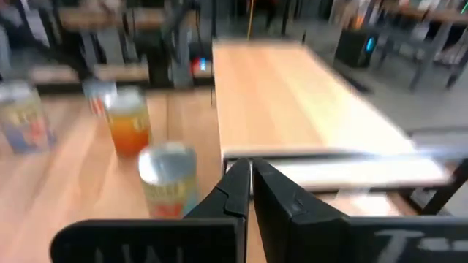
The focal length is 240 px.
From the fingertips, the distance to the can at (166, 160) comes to 0.193 meters.
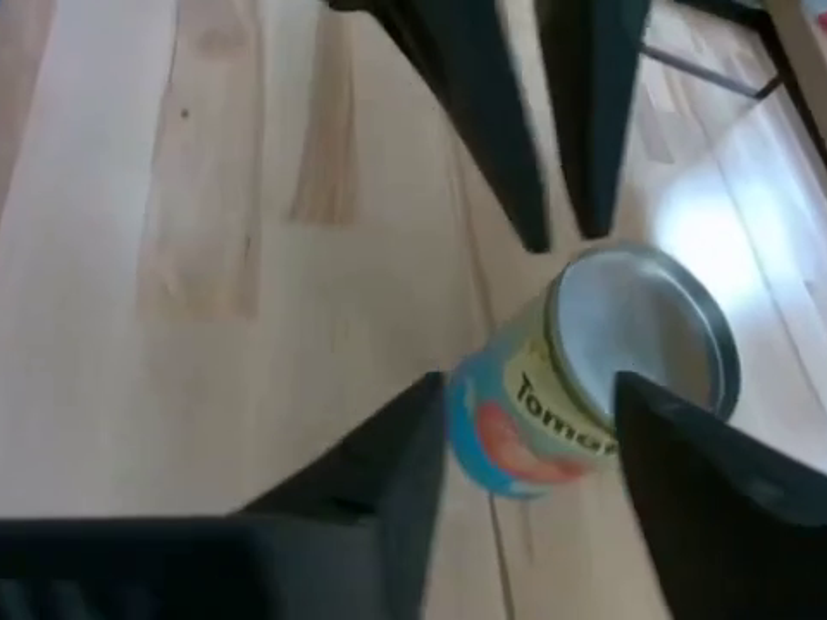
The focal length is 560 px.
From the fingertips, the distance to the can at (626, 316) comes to 0.074 meters.
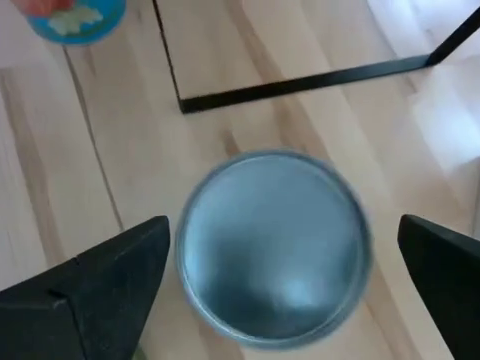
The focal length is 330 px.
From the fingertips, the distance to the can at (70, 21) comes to 0.199 meters.
